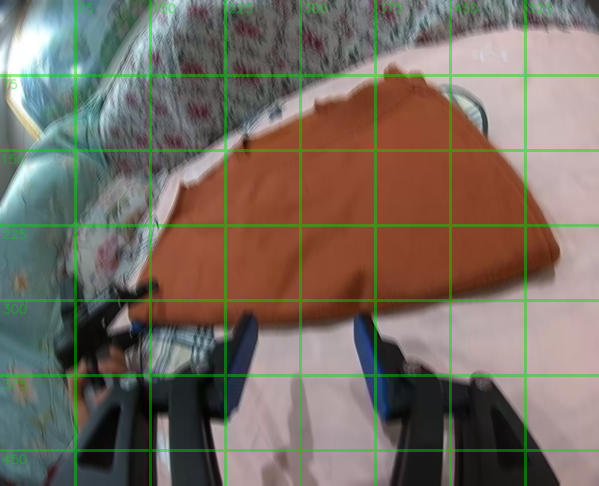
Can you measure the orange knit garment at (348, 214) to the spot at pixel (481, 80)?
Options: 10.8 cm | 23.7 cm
23.7 cm

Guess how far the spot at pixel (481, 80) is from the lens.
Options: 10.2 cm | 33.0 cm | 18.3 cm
18.3 cm

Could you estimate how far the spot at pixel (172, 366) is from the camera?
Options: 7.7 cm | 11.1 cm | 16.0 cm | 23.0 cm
23.0 cm

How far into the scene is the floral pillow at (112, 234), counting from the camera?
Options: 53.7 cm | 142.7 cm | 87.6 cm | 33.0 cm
53.7 cm

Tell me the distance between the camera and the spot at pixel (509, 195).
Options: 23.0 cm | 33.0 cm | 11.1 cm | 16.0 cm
11.1 cm

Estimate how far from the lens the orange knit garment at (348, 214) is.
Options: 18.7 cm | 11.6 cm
18.7 cm

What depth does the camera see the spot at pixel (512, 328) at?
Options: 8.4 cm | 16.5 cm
8.4 cm

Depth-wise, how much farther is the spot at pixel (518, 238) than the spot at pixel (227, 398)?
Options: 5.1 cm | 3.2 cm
3.2 cm

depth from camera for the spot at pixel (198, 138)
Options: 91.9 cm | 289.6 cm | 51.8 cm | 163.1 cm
51.8 cm

